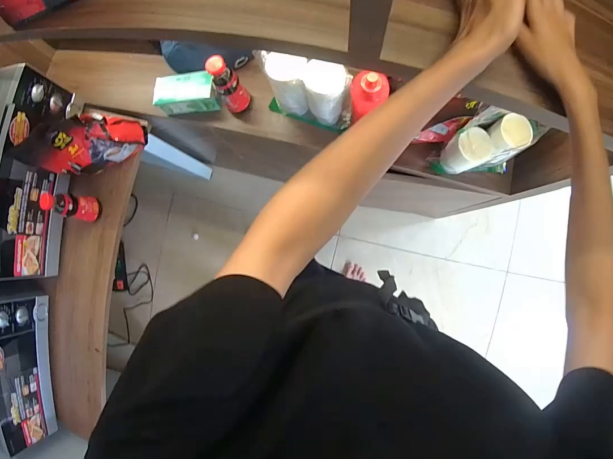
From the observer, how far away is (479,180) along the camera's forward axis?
2.316 ft

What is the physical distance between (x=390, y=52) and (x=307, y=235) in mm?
196

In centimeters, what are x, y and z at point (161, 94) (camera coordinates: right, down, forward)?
(-33.9, -29.3, 69.5)

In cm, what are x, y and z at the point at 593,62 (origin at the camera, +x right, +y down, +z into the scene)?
(33.6, -19.6, 27.0)

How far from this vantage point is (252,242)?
27.2cm

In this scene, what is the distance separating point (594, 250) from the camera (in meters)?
0.250

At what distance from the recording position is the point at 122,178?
0.789 metres

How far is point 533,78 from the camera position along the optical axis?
0.288m

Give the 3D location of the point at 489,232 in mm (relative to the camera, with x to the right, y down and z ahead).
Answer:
(848, 27, 1465)

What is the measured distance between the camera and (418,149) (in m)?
0.723

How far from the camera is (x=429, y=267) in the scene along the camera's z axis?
57.39 inches

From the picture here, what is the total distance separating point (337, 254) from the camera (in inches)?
58.93

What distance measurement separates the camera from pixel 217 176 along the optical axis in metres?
1.625
